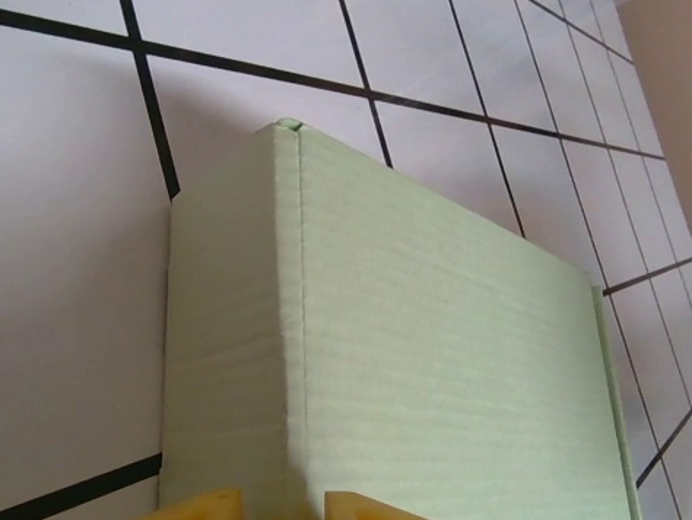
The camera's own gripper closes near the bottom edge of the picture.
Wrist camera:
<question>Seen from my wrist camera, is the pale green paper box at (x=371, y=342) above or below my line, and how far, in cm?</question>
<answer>Up: 1.7 cm.</answer>
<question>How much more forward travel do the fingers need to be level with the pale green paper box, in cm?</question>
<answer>2.8 cm.</answer>
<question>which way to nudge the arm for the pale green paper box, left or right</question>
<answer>Right.</answer>
